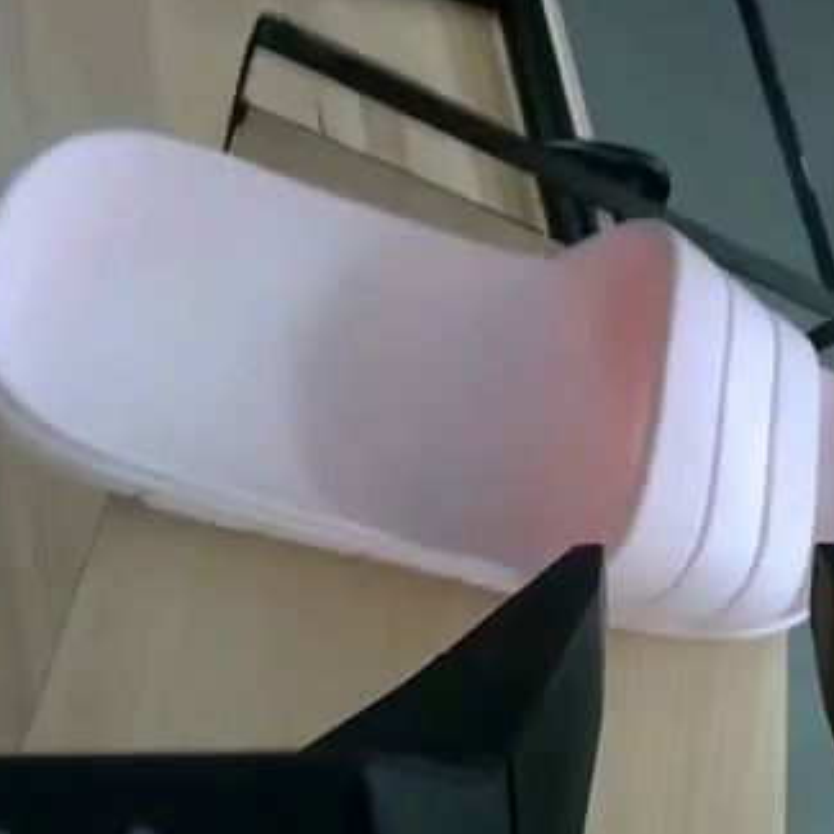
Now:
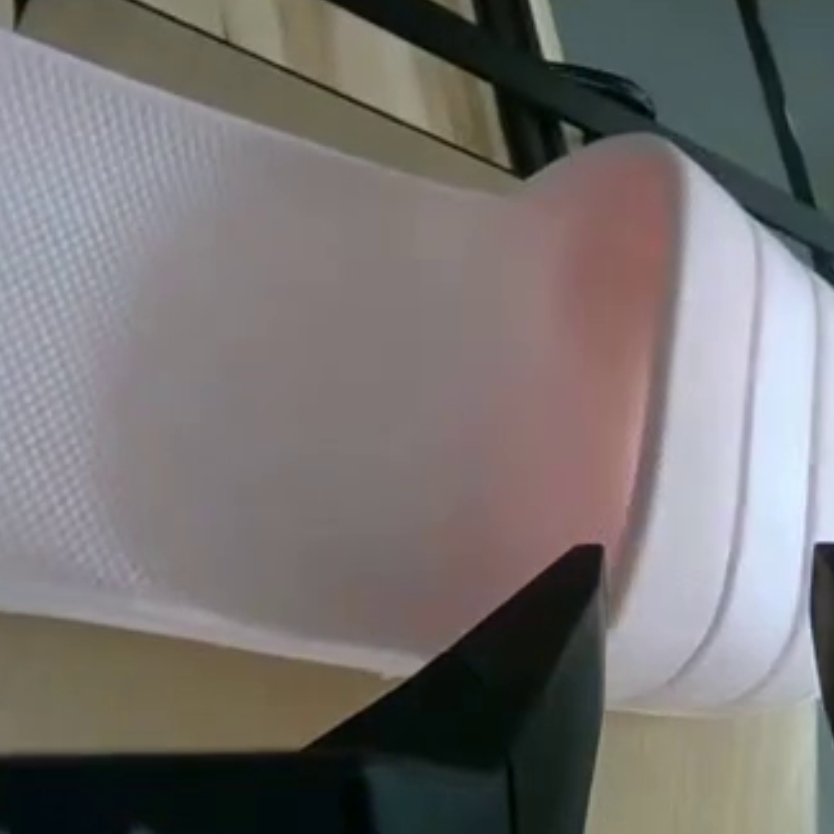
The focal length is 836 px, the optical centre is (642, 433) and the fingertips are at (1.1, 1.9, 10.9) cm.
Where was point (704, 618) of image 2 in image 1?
[682, 557]
